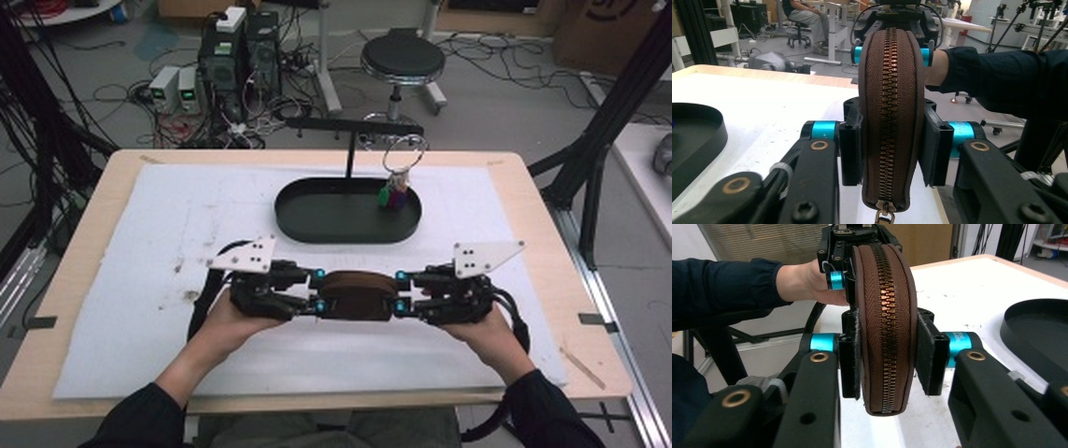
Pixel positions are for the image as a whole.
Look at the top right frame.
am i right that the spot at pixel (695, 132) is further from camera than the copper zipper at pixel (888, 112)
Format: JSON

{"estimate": true}

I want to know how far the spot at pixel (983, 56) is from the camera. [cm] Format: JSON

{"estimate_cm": 34.2}

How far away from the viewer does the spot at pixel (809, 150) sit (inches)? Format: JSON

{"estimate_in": 2.7}

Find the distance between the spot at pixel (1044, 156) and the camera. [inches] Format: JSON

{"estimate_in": 17.9}

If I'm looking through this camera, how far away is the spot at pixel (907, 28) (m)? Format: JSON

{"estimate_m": 0.215}

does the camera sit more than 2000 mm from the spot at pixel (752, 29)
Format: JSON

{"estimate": true}

